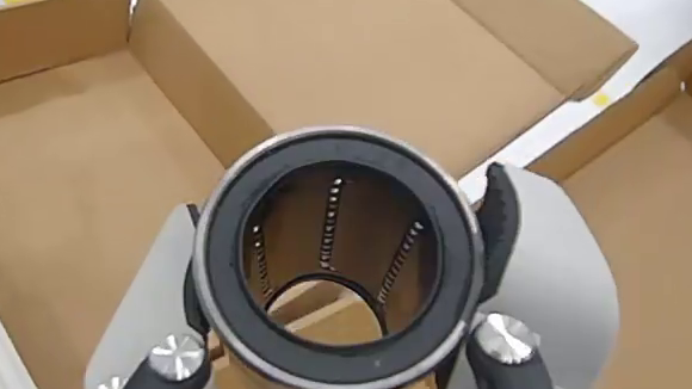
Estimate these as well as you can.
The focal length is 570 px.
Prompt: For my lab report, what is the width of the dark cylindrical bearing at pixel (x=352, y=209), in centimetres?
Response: 4.9 cm

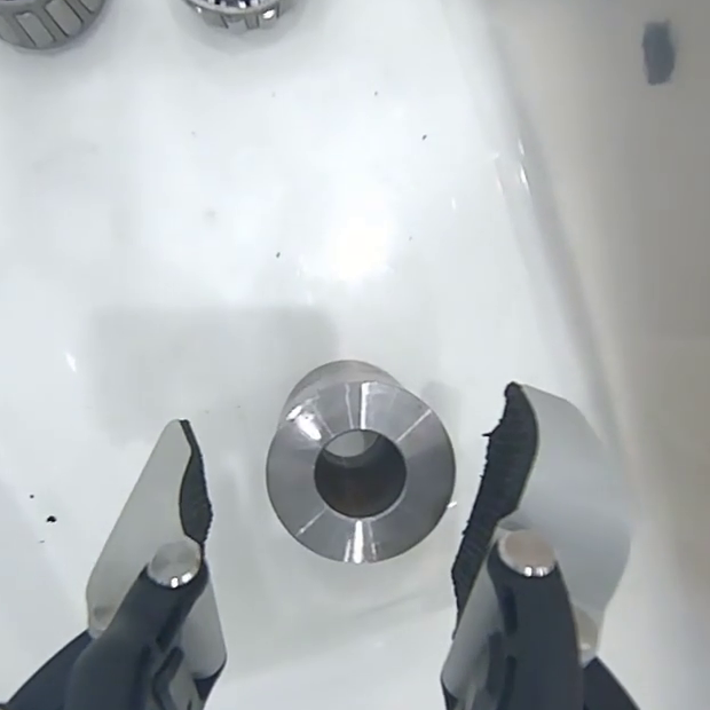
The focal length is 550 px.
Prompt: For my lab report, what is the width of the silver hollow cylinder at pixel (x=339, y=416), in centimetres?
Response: 3.7 cm

